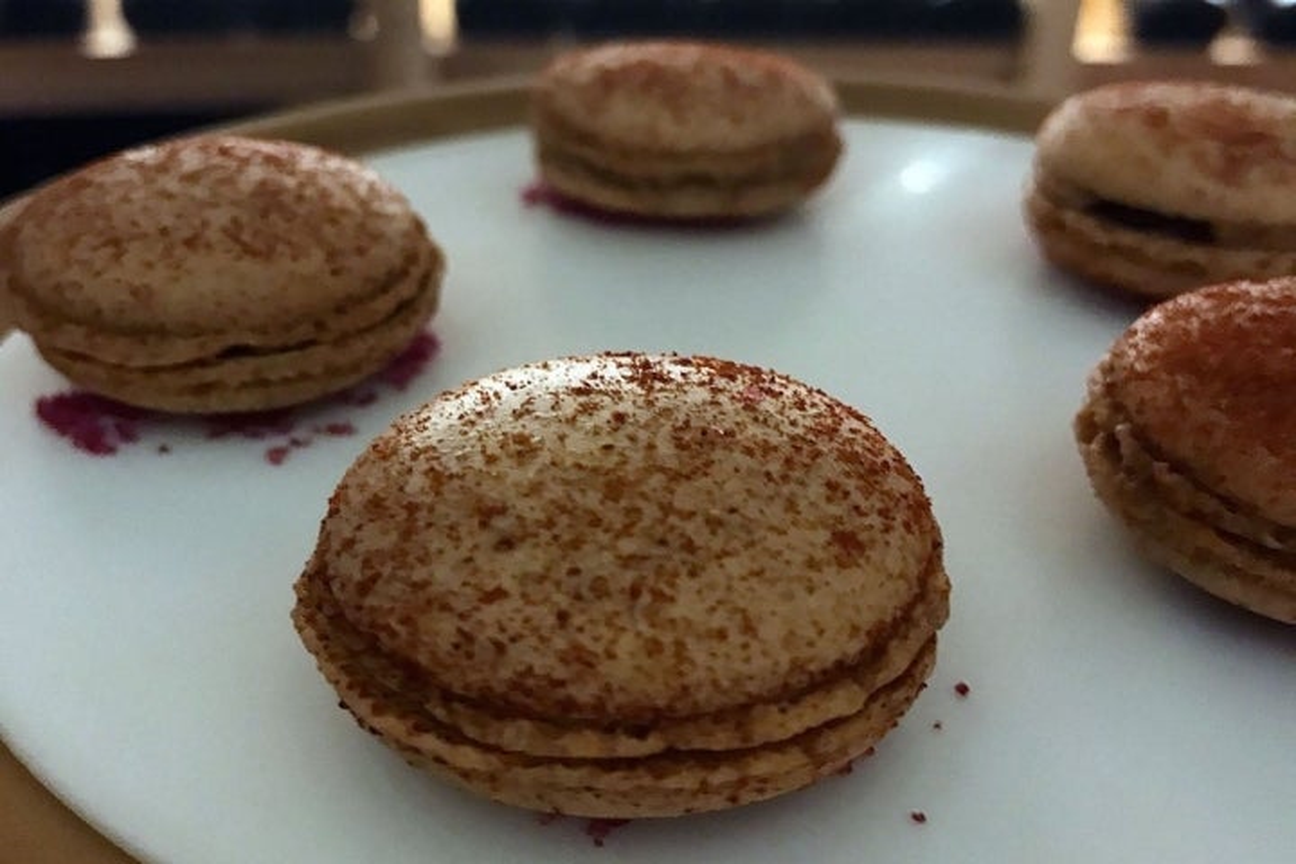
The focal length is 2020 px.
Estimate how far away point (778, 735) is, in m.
0.135
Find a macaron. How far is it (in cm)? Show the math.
Pixel: (629, 587)
Edge pixels: (299, 593), (947, 582)
Span in pixels = √((947 - 299)² + (593 - 582)²) = 648 px
Physical span ≈ 4.5 cm
Distance = focal length × physical span / span in pixels = 2020 × 4.5 / 648 = 14.0 cm
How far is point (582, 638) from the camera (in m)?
0.136
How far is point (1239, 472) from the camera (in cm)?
15.5
